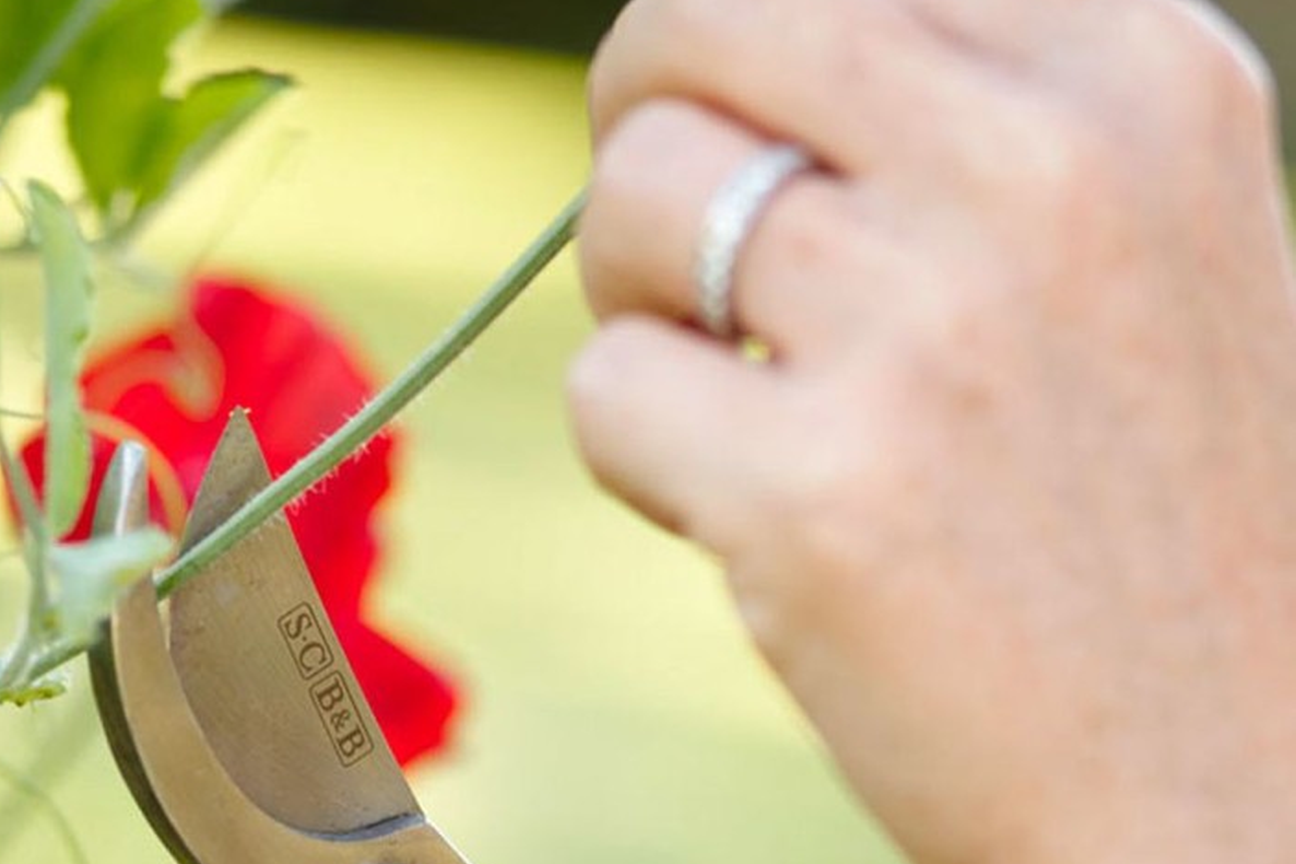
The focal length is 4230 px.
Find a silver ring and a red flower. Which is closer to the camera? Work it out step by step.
Silver ring: at (738, 231), depth ≈ 41.1 cm
Red flower: at (286, 428), depth ≈ 57.9 cm
Depths: 41.1 < 57.9
Closer: silver ring
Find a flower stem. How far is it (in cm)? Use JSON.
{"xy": [365, 419], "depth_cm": 40.0}
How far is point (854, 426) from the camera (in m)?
0.404
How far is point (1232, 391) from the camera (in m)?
0.421
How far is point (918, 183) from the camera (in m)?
0.409
